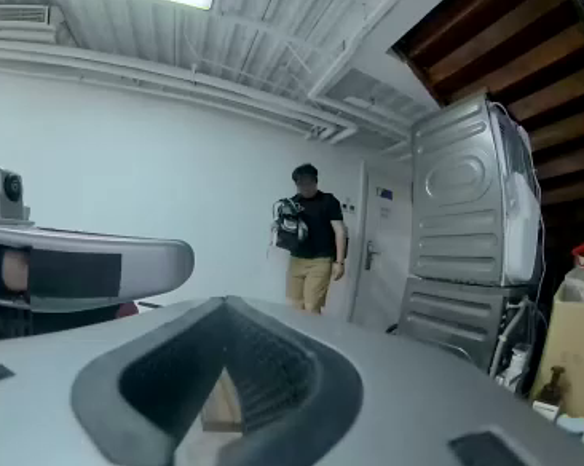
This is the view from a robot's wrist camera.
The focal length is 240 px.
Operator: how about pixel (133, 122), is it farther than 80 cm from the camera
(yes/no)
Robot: Yes
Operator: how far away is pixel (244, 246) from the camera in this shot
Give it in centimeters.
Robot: Roughly 230.6 cm from the viewpoint.
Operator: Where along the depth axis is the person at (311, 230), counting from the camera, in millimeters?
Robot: 1929 mm.
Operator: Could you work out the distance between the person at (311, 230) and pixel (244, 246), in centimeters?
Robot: Approximately 72.5 cm.
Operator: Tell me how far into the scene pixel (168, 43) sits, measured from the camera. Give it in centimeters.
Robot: That's 152.3 cm.
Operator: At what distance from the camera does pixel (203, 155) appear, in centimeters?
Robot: It's roughly 212.1 cm from the lens.
